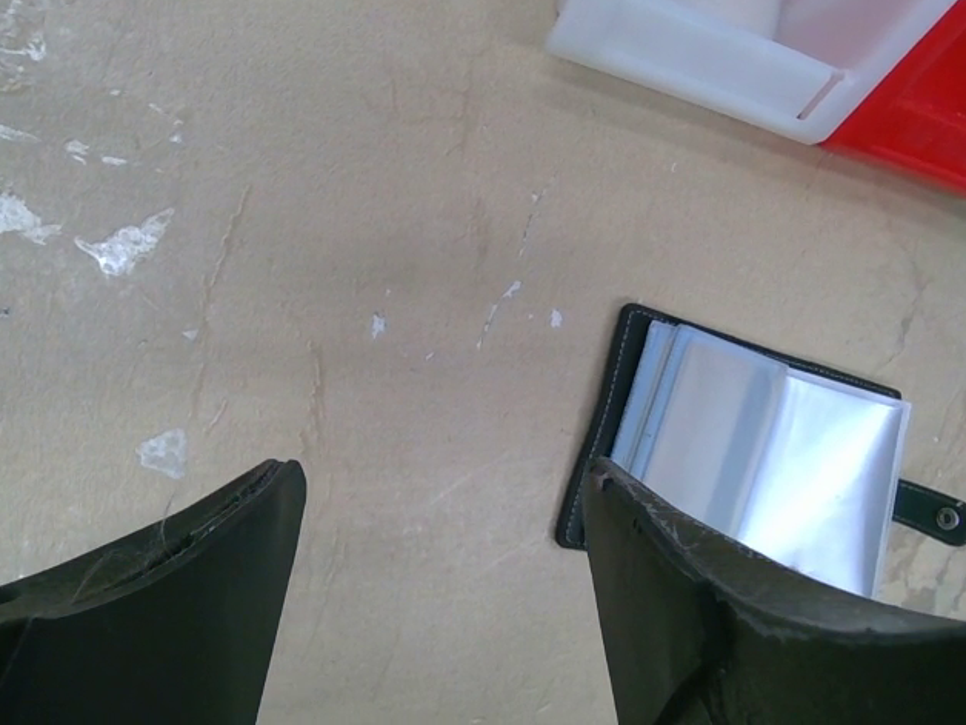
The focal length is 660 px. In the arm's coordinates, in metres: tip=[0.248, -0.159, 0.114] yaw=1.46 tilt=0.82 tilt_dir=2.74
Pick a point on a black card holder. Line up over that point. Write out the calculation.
Black card holder: at (932, 513)
Going straight down, the gripper lands at: (369, 413)
Gap right in the image: about 0.265 m
Gap up in the image: about -0.054 m
Image right, in the arm's axes = (cos(yaw), sin(yaw)) = (cos(1.46), sin(1.46)) = (0.111, 0.994)
Image up, in the arm's axes = (-sin(yaw), cos(yaw)) = (-0.994, 0.111)
Move = gap right * image right + gap up * image up = 0.265 * (0.111, 0.994) + (-0.054) * (-0.994, 0.111) = (0.083, 0.257) m
Target = tip + move = (0.248, -0.159) + (0.083, 0.257) = (0.331, 0.098) m
Distance to move = sqrt(0.083^2 + 0.257^2) = 0.270 m
Already lined up (within 0.02 m)? 0.270 >= 0.02, so no
